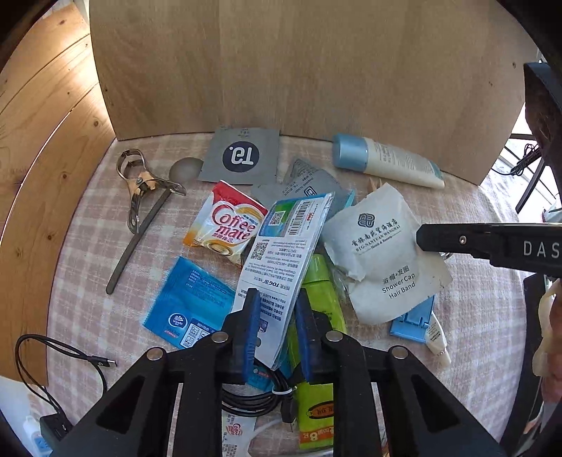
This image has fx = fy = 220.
What distance is pixel (x=218, y=370) from the camera at? [m]
0.064 m.
Kindly provide the distance between pixel (x=306, y=70) and pixel (x=201, y=101). [m]
0.108 m.
Estimate the distance that separates pixel (x=397, y=71) and pixel (x=226, y=158). [m]
0.184 m.
Let me check the distance from pixel (x=408, y=106) to pixel (x=218, y=370). [m]
0.248 m.
is pixel (x=226, y=158) nearer to camera compared to pixel (x=329, y=310)
Return a boolean.
False
Depth estimate for pixel (x=306, y=70), please. [m]
0.147 m.
depth of pixel (x=397, y=71)
[m]
0.127 m.
Tell me the distance between the camera and pixel (x=201, y=101). [m]
0.178 m.
